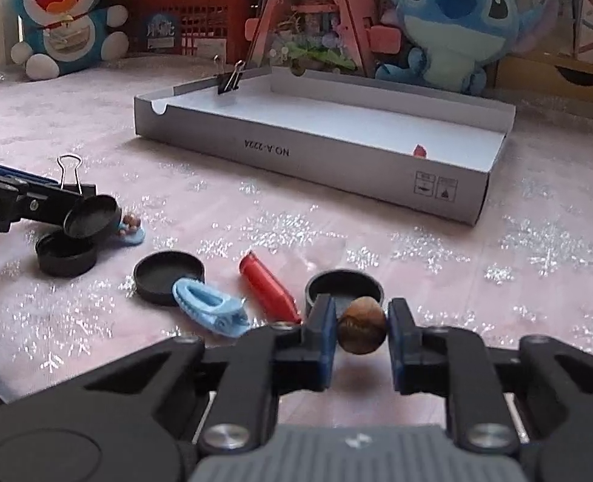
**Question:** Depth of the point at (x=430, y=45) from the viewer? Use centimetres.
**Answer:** The point at (x=430, y=45) sits 47.5cm from the camera.

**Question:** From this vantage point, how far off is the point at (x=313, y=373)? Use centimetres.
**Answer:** Relative to the camera, the point at (x=313, y=373) sits at a depth of 9.3cm.

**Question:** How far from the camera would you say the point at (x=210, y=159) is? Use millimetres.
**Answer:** Seen from the camera, the point at (x=210, y=159) lies at a depth of 342mm.

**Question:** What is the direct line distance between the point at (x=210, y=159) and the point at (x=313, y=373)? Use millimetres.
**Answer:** The distance from the point at (x=210, y=159) to the point at (x=313, y=373) is 275mm.

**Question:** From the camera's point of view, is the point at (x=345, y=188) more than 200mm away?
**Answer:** yes

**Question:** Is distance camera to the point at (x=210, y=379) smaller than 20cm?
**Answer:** yes

